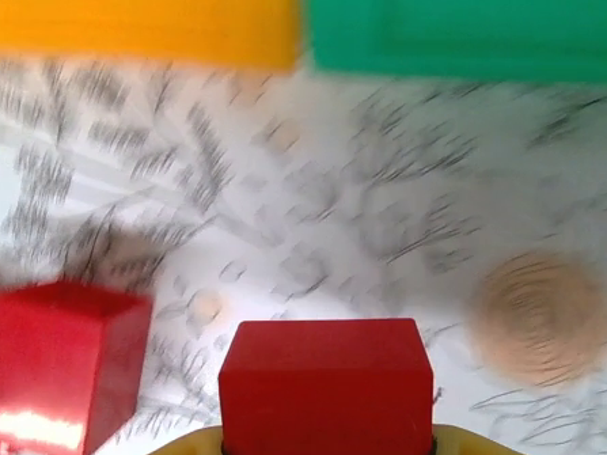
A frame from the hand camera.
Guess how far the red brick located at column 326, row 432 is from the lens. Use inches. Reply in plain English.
The depth of the red brick located at column 326, row 432 is 3.0 inches.
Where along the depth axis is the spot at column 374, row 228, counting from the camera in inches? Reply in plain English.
The spot at column 374, row 228 appears at a camera distance of 5.9 inches.
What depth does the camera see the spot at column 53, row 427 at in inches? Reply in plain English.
The camera is separated from the spot at column 53, row 427 by 5.2 inches.
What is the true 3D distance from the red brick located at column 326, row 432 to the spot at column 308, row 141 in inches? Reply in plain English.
The segment joining the red brick located at column 326, row 432 and the spot at column 308, row 141 has a length of 3.7 inches.
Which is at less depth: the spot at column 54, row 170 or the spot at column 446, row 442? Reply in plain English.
Between the spot at column 54, row 170 and the spot at column 446, row 442, the lens is nearest to the spot at column 446, row 442.
